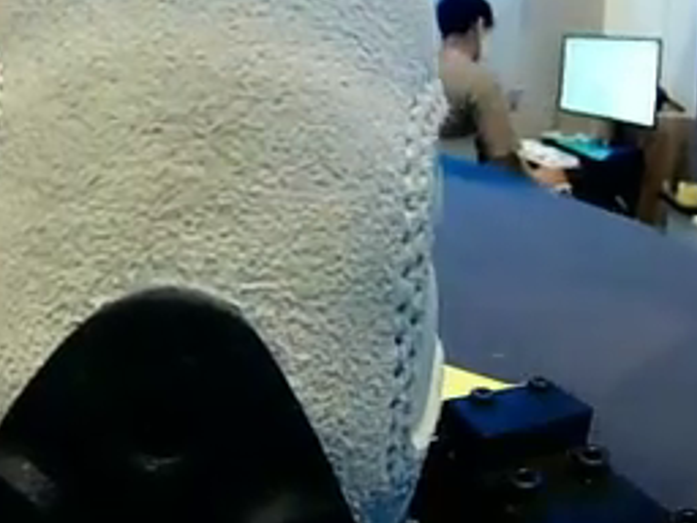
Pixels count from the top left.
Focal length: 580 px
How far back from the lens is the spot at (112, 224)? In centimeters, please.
5.8 centimeters
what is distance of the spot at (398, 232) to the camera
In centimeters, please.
6.9 centimeters
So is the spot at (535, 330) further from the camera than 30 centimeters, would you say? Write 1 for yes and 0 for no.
0
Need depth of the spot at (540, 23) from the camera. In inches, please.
99.8 inches
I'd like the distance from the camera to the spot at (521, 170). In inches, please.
74.5 inches
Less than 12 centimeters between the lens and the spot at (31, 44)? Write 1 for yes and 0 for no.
1
